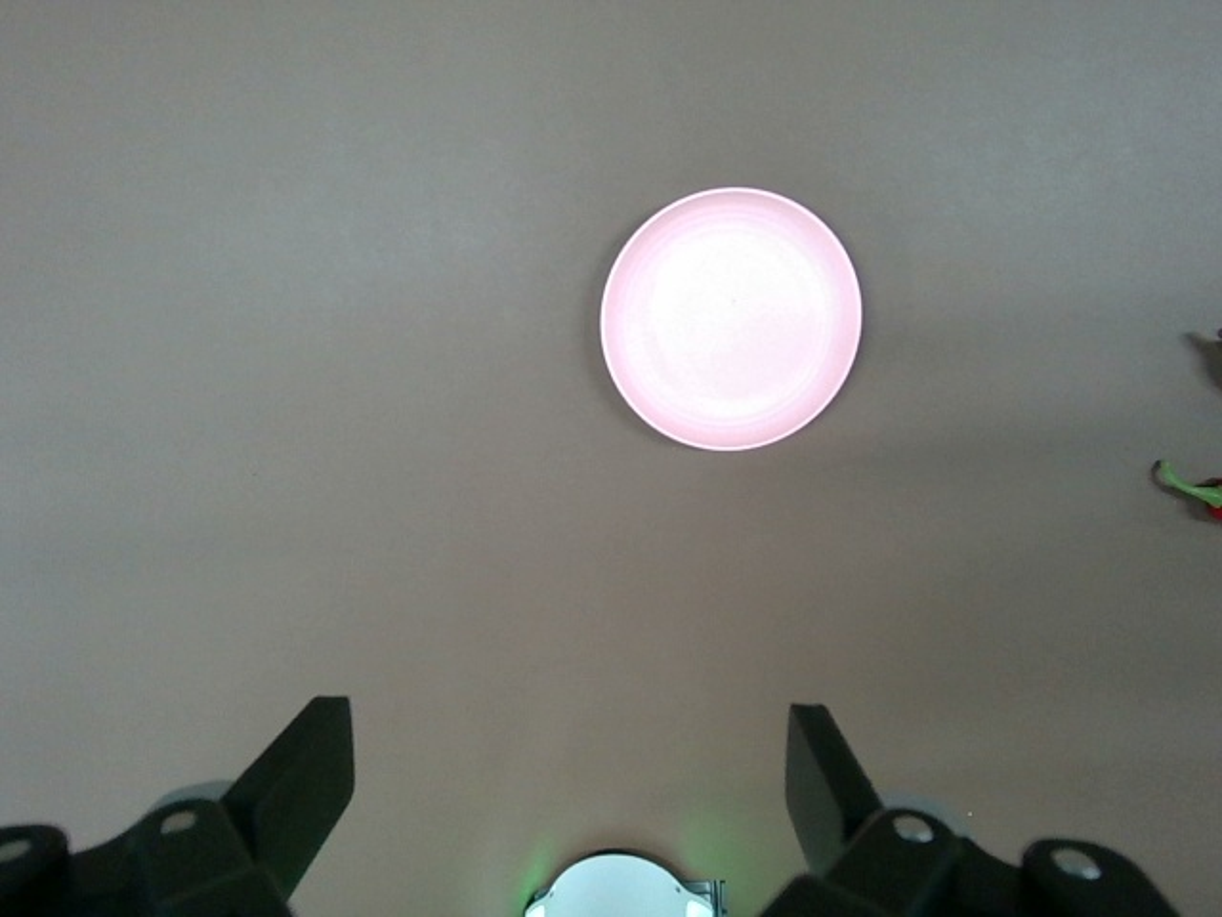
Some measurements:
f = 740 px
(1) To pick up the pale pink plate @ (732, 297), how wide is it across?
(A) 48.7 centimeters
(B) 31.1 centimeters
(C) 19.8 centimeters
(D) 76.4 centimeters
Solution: C
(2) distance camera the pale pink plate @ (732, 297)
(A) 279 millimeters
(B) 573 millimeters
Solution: B
